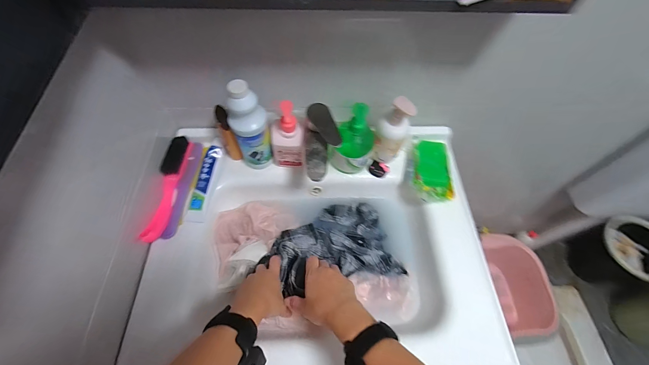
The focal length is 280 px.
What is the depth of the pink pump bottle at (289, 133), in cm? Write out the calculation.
Edges: (286, 100), (288, 167)
True size across the line of sight ≈ 12.7 cm
Apparent size = √((288 - 286)² + (167 - 100)²) = 67 px
Distance = focal length × true size / apparent size = 280 × 12.7 / 67 = 53.1 cm
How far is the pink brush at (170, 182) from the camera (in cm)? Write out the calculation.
Edges: (183, 136), (148, 243)
True size across the line of sight ≈ 21.8 cm
Apparent size = √((183 - 148)² + (243 - 136)²) = 113 px
Distance = focal length × true size / apparent size = 280 × 21.8 / 113 = 54.0 cm
